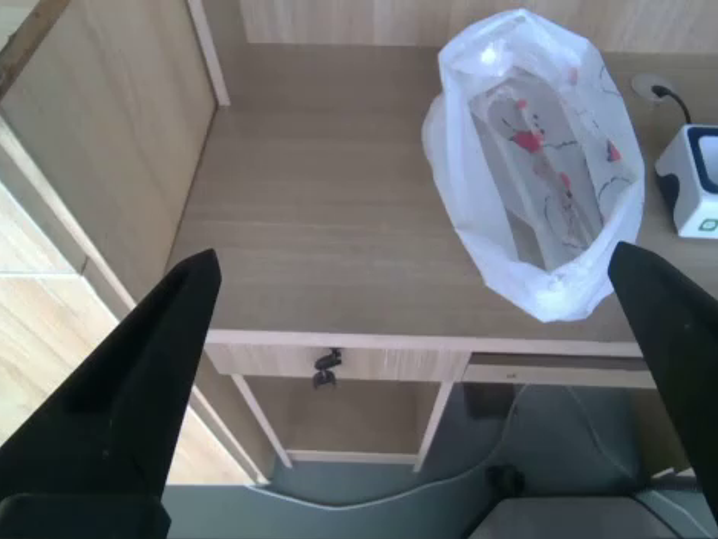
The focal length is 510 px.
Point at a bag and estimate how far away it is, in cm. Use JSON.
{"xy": [530, 144], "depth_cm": 60.1}
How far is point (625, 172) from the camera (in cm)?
44.5
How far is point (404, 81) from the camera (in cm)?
68.9
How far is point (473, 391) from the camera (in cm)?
118.3
